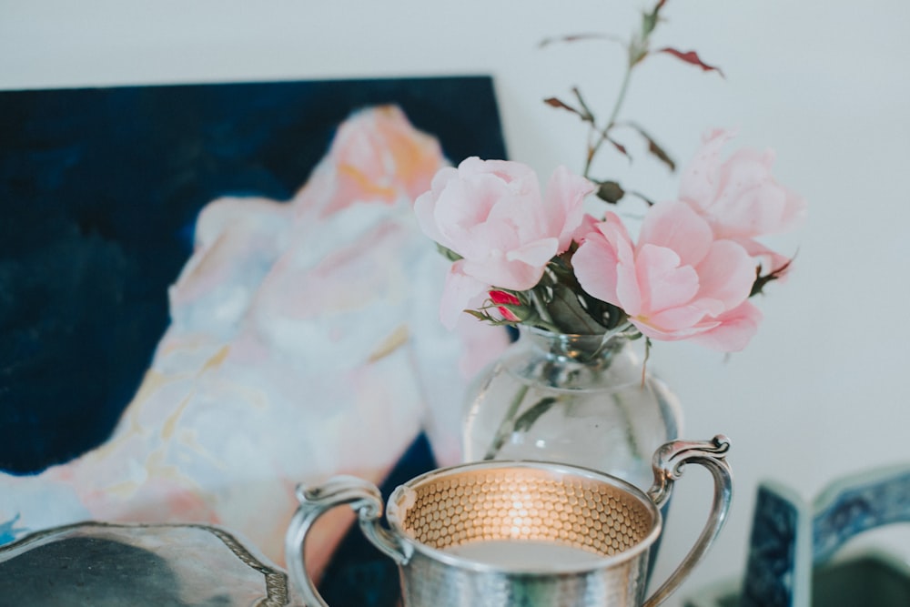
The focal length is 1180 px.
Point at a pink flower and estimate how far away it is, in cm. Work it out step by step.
Position in the image: (672, 277)
Edge pixels: (583, 240), (760, 315)
Size in pixels = sqrt((760 - 583)^2 + (315 - 240)^2) = 192 px
Real size ≈ 7.5 cm
Depth = focal length * real size / size in pixels = 1180 * 7.5 / 192 = 46.1 cm
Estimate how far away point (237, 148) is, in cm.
56.4
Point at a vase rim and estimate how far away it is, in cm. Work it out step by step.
Position in the image: (571, 335)
Edge pixels: (518, 328), (629, 338)
Size in pixels = sqrt((629 - 518)^2 + (338 - 328)^2) = 111 px
Real size ≈ 4.9 cm
Depth = focal length * real size / size in pixels = 1180 * 4.9 / 111 = 52.1 cm
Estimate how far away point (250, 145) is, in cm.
56.7
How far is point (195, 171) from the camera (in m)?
0.55
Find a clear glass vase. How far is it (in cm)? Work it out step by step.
Position in the image: (571, 405)
Edge pixels: (469, 396), (680, 418)
Size in pixels = sqrt((680 - 469)^2 + (418 - 396)^2) = 212 px
Real size ≈ 9.4 cm
Depth = focal length * real size / size in pixels = 1180 * 9.4 / 212 = 52.3 cm
